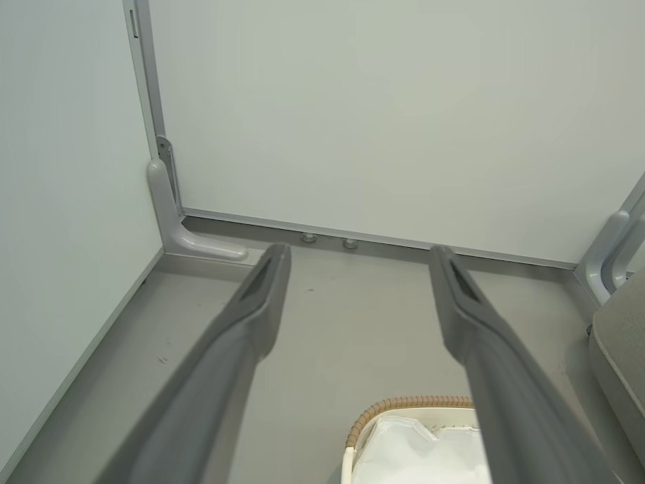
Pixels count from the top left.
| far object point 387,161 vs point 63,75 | Point 387,161 |
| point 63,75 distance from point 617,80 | 88.5 centimetres |
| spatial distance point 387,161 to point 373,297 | 31.3 centimetres |
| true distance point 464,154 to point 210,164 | 55.4 centimetres |
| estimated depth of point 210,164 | 80.1 centimetres |
